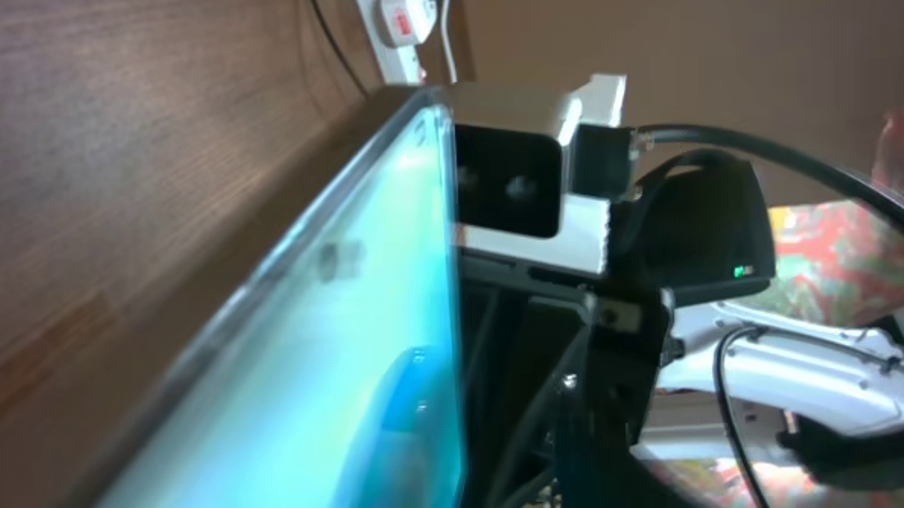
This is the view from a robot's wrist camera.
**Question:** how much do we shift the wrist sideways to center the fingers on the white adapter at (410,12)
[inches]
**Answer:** 1.6 inches left

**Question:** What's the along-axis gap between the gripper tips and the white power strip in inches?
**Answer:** 16.7 inches

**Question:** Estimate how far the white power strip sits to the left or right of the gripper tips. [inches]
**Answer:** 2.0 inches left

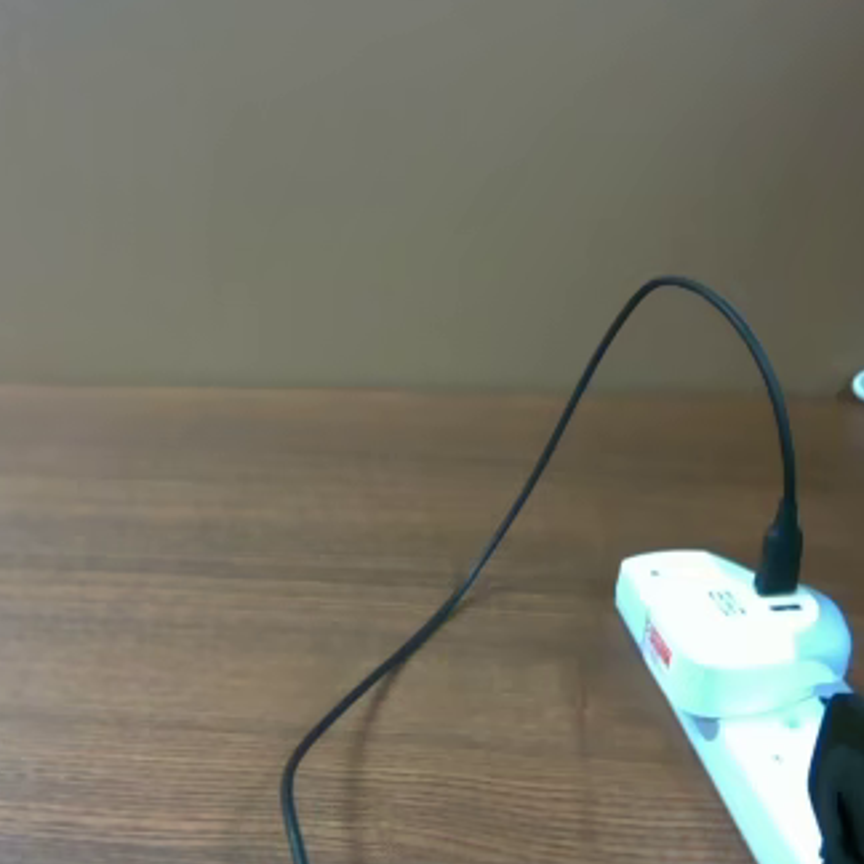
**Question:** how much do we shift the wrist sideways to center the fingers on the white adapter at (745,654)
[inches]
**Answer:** 4.7 inches right

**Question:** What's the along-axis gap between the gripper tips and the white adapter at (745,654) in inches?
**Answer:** 6.5 inches

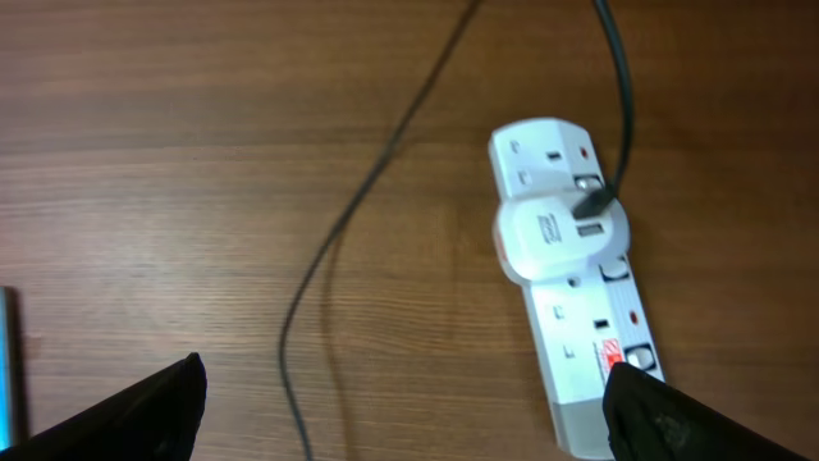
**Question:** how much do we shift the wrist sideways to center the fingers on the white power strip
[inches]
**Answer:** 4.1 inches right

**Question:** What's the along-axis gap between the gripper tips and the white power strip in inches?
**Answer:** 5.2 inches

